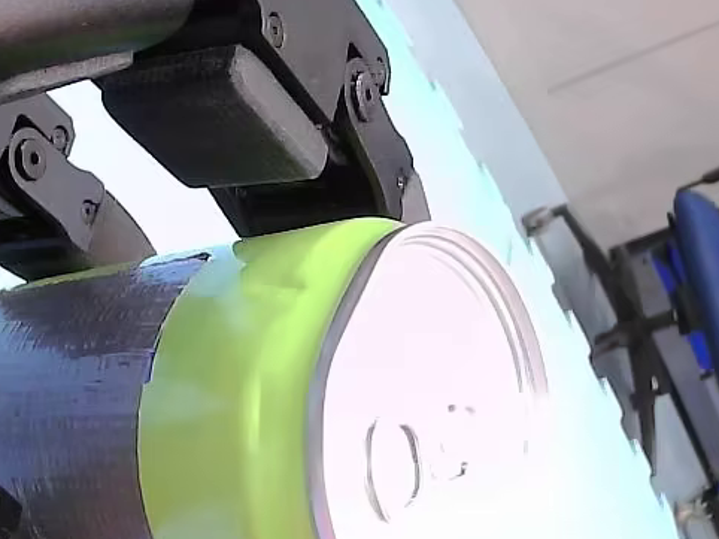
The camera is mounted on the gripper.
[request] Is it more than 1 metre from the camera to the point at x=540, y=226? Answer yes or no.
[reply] yes
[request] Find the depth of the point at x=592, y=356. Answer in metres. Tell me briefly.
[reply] About 2.16 metres from the camera.
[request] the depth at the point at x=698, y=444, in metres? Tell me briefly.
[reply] Somewhere near 2.91 metres.
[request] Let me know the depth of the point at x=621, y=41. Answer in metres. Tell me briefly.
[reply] Depth: 2.38 metres.
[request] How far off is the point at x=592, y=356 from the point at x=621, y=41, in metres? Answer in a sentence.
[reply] I get 0.81 metres.
